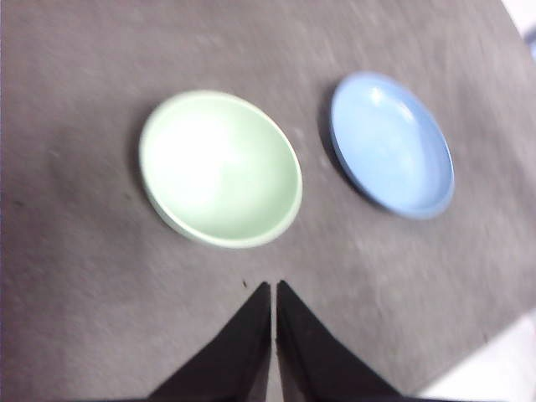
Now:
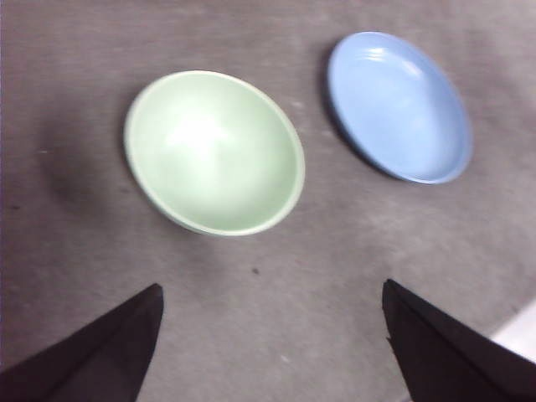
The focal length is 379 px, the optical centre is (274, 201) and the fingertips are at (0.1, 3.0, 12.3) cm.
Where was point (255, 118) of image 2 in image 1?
[261, 141]
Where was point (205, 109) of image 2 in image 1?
[216, 128]
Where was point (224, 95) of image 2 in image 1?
[235, 119]
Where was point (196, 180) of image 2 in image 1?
[200, 194]
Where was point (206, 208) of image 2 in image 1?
[206, 219]
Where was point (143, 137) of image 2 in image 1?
[156, 148]
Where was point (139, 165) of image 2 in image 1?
[149, 172]
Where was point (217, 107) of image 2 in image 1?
[228, 129]
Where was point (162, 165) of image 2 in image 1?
[170, 176]
